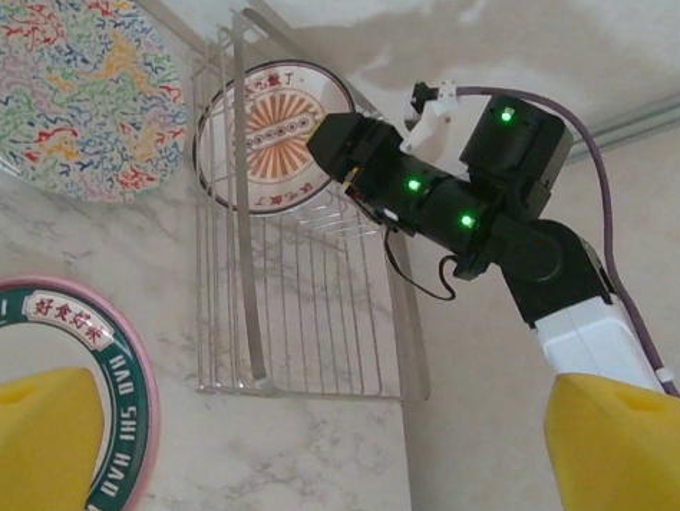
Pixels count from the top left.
Camera distance of point 231,259 in millimeters?
610 mm
I want to know how far point 600,286 is from the camera. Measure in millimeters.
376 mm
how far away is point 667,480 from the camera in this shot
Measure in millimeters.
66 mm
How far away does point 631,141 sit from the point where this was shot in millimeters?
839 mm
Tell me if point 79,7 is nearer to the camera than 1000 mm.
Yes
